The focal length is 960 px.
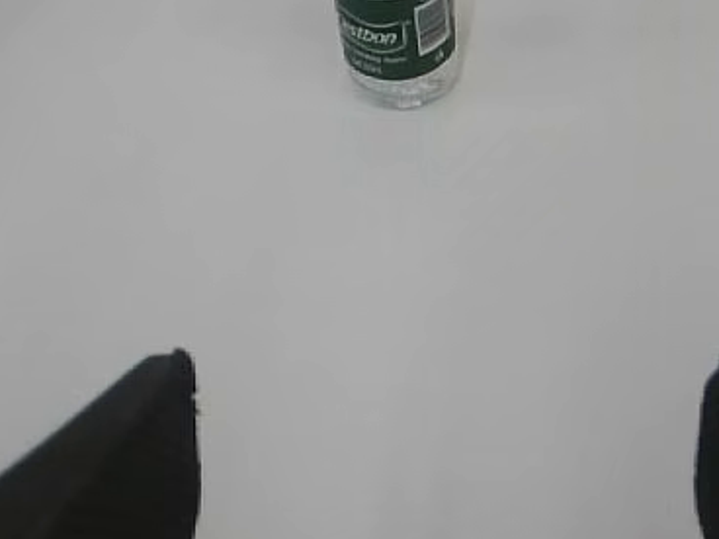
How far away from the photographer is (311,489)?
0.38 meters

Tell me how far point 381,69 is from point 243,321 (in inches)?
5.45

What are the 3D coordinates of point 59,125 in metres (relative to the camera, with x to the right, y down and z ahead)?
(-0.155, -0.076, 0.514)

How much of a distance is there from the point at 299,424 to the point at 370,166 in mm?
137

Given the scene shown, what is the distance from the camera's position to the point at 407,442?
38.7 centimetres

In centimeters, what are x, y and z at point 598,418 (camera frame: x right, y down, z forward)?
(9.5, 5.9, 38.1)

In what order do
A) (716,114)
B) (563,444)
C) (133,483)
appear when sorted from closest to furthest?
1. (133,483)
2. (563,444)
3. (716,114)

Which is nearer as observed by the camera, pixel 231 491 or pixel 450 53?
pixel 231 491

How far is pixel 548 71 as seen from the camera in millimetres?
492

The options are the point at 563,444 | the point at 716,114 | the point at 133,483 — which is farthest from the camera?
the point at 716,114

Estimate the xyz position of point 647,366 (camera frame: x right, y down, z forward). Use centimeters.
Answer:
(11.8, 4.0, 39.0)

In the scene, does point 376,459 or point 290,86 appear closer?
point 376,459

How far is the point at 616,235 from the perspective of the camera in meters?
0.43

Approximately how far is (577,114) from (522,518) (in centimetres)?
20.8

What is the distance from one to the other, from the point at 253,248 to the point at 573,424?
16.7 centimetres

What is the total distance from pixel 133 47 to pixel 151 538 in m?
0.47

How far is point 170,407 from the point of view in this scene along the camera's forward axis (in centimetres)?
11.2

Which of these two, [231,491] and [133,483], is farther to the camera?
[231,491]

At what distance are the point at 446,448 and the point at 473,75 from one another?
208mm

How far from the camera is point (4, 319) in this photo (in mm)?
448

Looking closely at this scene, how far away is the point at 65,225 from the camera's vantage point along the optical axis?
18.71 inches

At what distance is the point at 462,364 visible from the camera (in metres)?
0.40

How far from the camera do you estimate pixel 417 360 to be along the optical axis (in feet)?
1.33
